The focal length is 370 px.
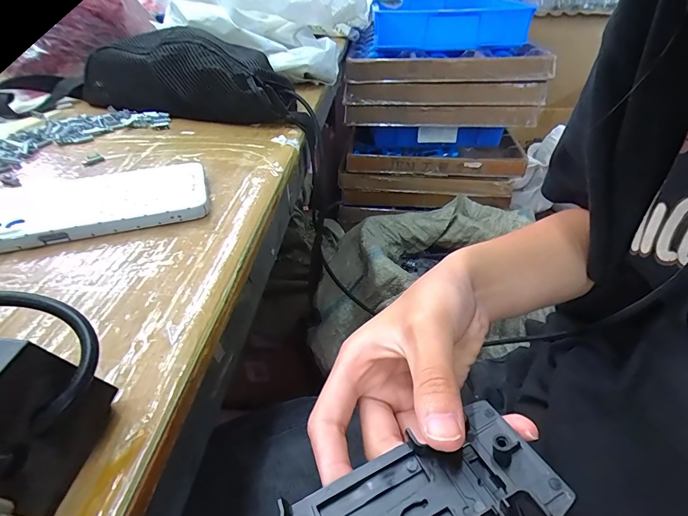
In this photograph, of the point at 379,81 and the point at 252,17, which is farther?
the point at 379,81

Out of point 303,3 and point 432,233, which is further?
point 432,233

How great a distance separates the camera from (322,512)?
0.136 meters

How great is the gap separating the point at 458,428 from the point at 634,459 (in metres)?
0.183

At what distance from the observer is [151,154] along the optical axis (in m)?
0.367

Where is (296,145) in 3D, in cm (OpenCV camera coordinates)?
(-5.0, -12.0, 39.6)

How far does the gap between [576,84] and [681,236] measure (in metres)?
1.685

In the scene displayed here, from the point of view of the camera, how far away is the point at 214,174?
0.334 m

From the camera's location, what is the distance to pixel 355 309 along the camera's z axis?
589 mm

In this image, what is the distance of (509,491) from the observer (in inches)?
5.09

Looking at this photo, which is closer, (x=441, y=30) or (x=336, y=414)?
(x=336, y=414)

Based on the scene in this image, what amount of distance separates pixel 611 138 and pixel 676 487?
0.679 ft

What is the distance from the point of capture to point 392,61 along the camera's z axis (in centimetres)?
84.6

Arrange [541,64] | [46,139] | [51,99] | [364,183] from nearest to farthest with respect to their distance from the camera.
[46,139] → [51,99] → [541,64] → [364,183]

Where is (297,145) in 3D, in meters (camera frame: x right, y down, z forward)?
(-0.050, -0.120, 0.396)

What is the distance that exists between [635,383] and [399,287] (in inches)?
12.25

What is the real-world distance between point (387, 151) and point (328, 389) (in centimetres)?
92.5

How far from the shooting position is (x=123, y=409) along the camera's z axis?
0.166 meters

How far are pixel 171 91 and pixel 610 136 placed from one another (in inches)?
17.34

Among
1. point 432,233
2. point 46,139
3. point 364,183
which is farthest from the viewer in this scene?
point 364,183

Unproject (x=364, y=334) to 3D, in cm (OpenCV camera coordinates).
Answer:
(1.0, 3.9, 19.0)

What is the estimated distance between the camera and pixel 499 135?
3.209 ft

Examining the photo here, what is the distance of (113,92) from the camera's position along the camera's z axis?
0.486 m
